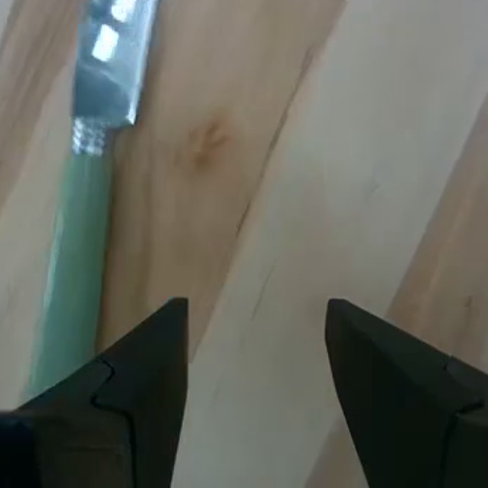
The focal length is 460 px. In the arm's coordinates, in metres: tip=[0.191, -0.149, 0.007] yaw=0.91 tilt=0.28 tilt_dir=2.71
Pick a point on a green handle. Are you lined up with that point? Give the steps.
Green handle: at (67, 331)
Where the gripper would land: (258, 300)
Error right in the image ~ -0.055 m
Error up in the image ~ -0.010 m
Image right, in the arm's axes = (cos(yaw), sin(yaw)) = (cos(0.91), sin(0.91)) = (0.614, 0.790)
Image up, in the arm's axes = (-sin(yaw), cos(yaw)) = (-0.790, 0.614)
Move = error right * image right + error up * image up = -0.055 * (0.614, 0.790) + (-0.010) * (-0.790, 0.614) = (-0.026, -0.050) m
Goal = tip + move = (0.191, -0.149) + (-0.026, -0.050) = (0.165, -0.199) m
Length of the move = sqrt((-0.026)**2 + (-0.050)**2) = 0.056 m
Lined up (within 0.02 m)? 0.056 >= 0.02, so no
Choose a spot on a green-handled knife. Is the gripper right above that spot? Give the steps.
Green-handled knife: at (118, 19)
Where the gripper would land: (258, 300)
Error right in the image ~ -0.039 m
Error up in the image ~ 0.078 m
Image right, in the arm's axes = (cos(yaw), sin(yaw)) = (cos(0.91), sin(0.91)) = (0.614, 0.790)
Image up, in the arm's axes = (-sin(yaw), cos(yaw)) = (-0.790, 0.614)
Move = error right * image right + error up * image up = -0.039 * (0.614, 0.790) + 0.078 * (-0.790, 0.614) = (-0.086, 0.017) m
Goal = tip + move = (0.191, -0.149) + (-0.086, 0.017) = (0.105, -0.132) m
Length of the move = sqrt((-0.086)**2 + 0.017**2) = 0.088 m
Lined up (within 0.02 m)? 0.088 >= 0.02, so no
